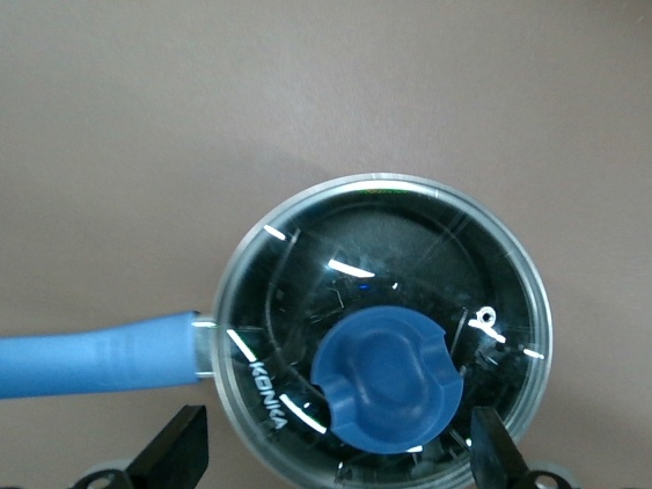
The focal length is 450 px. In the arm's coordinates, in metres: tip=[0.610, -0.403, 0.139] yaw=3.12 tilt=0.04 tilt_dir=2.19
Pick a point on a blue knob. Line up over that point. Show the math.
Blue knob: at (385, 373)
Going straight down, the gripper lands at: (343, 387)
Offset right in the picture ~ 0.018 m
Offset up in the picture ~ 0.005 m
Picture right, in the arm's axes = (cos(yaw), sin(yaw)) = (cos(3.12), sin(3.12)) = (-1.000, 0.022)
Picture up, in the arm's axes = (-sin(yaw), cos(yaw)) = (-0.022, -1.000)
Move = offset right * picture right + offset up * picture up = 0.018 * (-1.000, 0.022) + 0.005 * (-0.022, -1.000) = (-0.018, -0.005) m
Goal = tip + move = (0.610, -0.403) + (-0.018, -0.005) = (0.592, -0.408) m
Length of the move = sqrt((-0.018)**2 + (-0.005)**2) = 0.019 m
Lined up before the move (within 0.02 m)? 0.019 < 0.02, so yes
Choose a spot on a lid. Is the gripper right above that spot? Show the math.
Lid: at (414, 261)
Going straight down, the gripper lands at: (343, 387)
Offset right in the picture ~ 0.041 m
Offset up in the picture ~ 0.038 m
Picture right, in the arm's axes = (cos(yaw), sin(yaw)) = (cos(3.12), sin(3.12)) = (-1.000, 0.022)
Picture up, in the arm's axes = (-sin(yaw), cos(yaw)) = (-0.022, -1.000)
Move = offset right * picture right + offset up * picture up = 0.041 * (-1.000, 0.022) + 0.038 * (-0.022, -1.000) = (-0.042, -0.037) m
Goal = tip + move = (0.610, -0.403) + (-0.042, -0.037) = (0.568, -0.440) m
Length of the move = sqrt((-0.042)**2 + (-0.037)**2) = 0.056 m
Lined up (within 0.02 m)? 0.056 >= 0.02, so no
